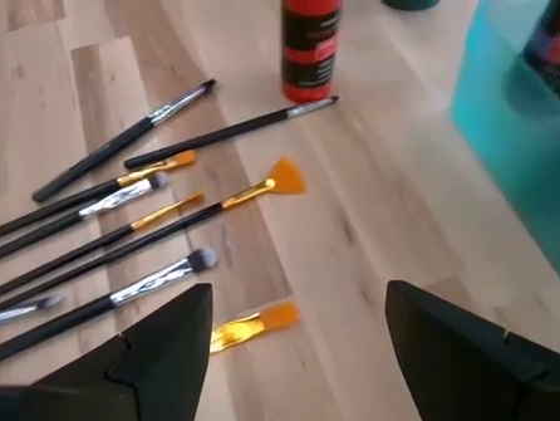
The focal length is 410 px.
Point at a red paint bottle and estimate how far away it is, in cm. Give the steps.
Location: (319, 33)
Edge pixels: (283, 50), (334, 51)
Size in the image = sqrt((334 - 283)**2 + (51 - 50)**2) = 51 px
Actual size ~ 2.9 cm
Distance = focal length * actual size / size in the image = 410 * 2.9 / 51 = 23.3 cm
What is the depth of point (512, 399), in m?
0.060
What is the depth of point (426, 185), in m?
0.232
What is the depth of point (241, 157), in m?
0.245
